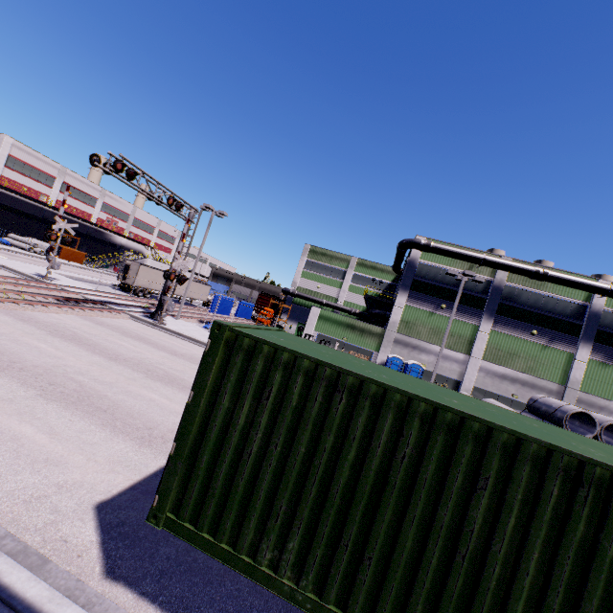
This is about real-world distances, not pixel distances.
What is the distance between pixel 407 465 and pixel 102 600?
3.95 meters

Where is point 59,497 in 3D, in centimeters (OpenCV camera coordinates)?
(-397, 307, 493)

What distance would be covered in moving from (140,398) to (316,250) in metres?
42.8

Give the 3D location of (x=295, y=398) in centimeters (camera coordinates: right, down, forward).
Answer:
(-12, 100, 332)

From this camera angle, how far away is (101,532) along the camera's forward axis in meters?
4.57

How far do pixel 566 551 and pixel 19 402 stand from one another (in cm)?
1000

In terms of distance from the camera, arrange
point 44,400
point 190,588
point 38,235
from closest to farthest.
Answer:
point 190,588 → point 44,400 → point 38,235

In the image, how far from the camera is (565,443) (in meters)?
3.04

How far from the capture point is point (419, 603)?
2.85 metres

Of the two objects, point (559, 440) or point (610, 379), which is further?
point (610, 379)

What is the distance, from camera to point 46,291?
66.8 ft

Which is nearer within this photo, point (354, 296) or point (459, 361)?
point (459, 361)

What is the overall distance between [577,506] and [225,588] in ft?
14.7

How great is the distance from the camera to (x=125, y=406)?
28.3ft

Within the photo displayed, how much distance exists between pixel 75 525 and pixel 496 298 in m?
32.5

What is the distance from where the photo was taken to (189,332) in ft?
71.3

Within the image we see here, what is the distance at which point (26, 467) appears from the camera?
209 inches

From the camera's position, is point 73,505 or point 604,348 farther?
point 604,348

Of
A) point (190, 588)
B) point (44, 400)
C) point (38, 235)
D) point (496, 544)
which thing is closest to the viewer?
point (496, 544)

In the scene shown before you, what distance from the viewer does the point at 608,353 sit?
26.6 meters

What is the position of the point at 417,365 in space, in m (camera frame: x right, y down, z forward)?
(10.12, 5.39, 28.03)

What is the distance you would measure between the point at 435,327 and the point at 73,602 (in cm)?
3062

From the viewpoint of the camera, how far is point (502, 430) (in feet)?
9.29
